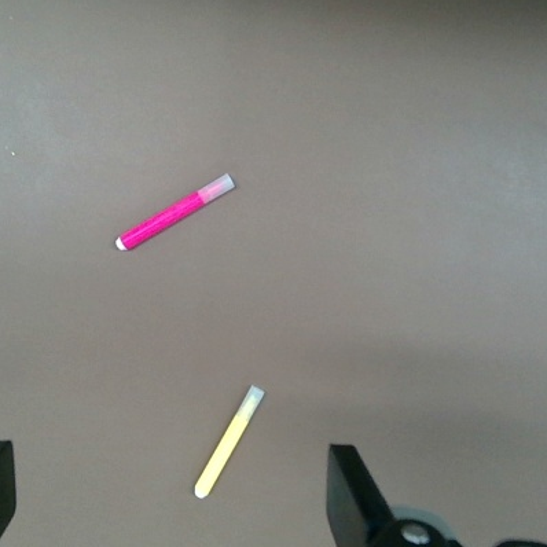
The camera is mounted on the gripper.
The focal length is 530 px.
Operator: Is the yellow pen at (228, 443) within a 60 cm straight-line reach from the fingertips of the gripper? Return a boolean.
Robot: true
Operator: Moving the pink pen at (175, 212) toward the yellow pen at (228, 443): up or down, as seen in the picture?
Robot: down
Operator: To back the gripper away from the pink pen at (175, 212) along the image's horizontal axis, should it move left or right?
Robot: right
